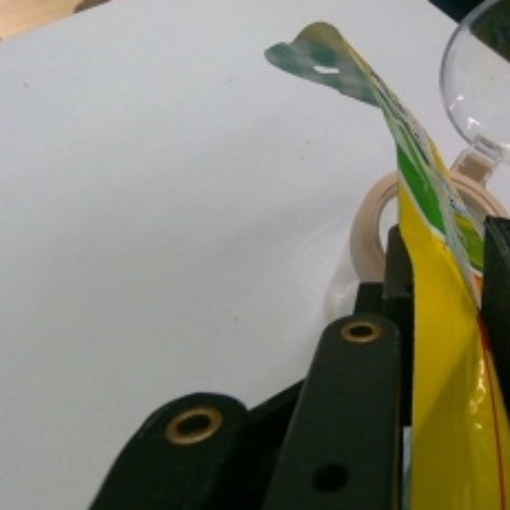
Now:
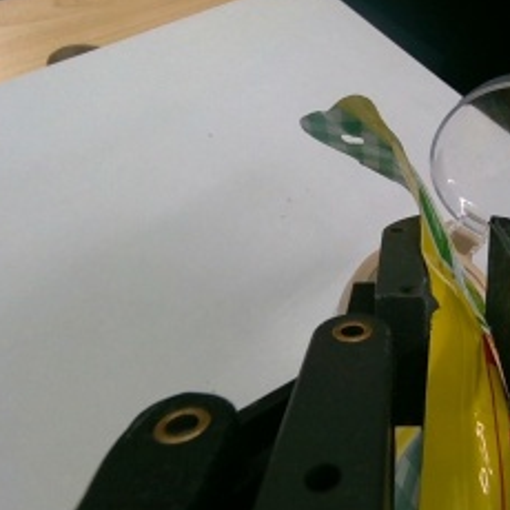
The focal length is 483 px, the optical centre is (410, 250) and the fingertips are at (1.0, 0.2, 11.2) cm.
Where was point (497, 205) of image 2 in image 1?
[507, 127]
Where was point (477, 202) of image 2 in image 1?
[486, 123]
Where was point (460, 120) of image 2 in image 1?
[465, 43]
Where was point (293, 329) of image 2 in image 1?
[309, 269]
